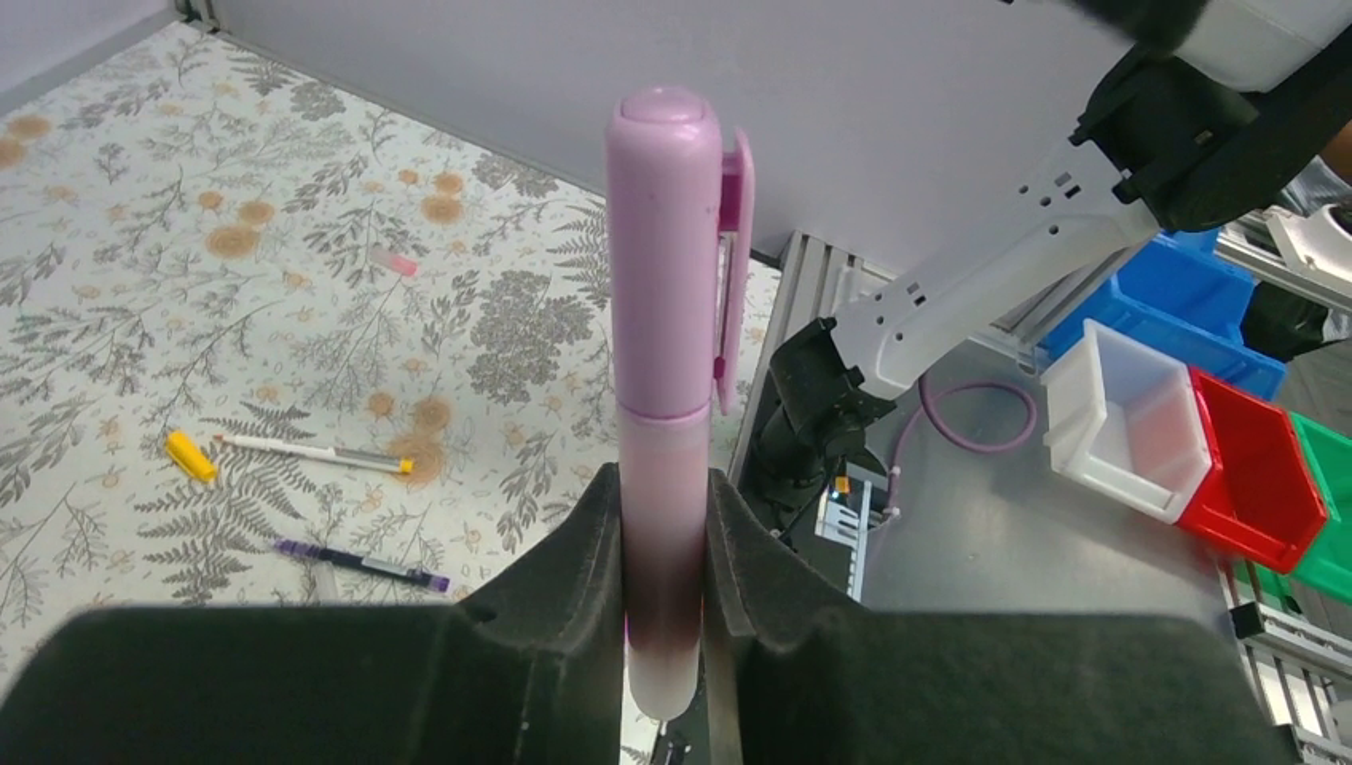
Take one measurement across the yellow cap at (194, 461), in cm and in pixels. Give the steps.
Actual size ≈ 4.3 cm
Edge pixels: (168, 435), (211, 478)
Size in pixels = sqrt((211 - 168)^2 + (478 - 435)^2) = 61 px
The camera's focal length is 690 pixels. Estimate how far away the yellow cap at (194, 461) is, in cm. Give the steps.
Distance = focal length * actual size / size in pixels = 690 * 4.3 / 61 = 48.6 cm
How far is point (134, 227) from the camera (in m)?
0.56
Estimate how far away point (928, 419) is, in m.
0.69
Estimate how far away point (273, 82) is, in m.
0.71
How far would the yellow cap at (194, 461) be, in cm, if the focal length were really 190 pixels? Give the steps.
Distance = focal length * actual size / size in pixels = 190 * 4.3 / 61 = 13.4 cm
